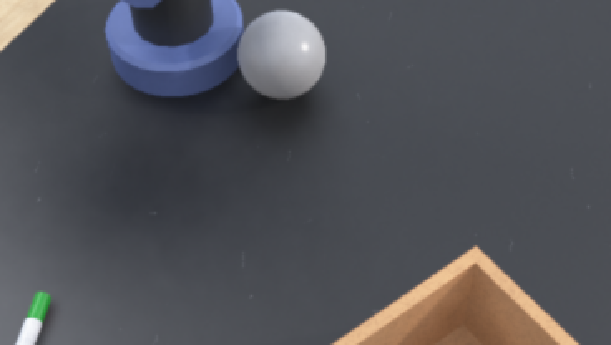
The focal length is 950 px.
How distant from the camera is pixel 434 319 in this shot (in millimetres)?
573

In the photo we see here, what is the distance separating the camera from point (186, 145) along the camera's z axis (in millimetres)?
718

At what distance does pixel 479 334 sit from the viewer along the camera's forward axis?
598mm

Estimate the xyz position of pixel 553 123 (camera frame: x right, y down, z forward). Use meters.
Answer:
(0.191, -0.038, 0.723)

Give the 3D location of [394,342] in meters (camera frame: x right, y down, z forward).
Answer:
(0.052, 0.100, 0.556)

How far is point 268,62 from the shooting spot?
69.8 cm

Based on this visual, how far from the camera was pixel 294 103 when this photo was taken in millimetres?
743

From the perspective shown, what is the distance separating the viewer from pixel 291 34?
69.9cm

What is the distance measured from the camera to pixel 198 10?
2.366 ft

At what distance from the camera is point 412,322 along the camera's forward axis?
554 millimetres

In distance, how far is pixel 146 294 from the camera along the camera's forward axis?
2.087 ft
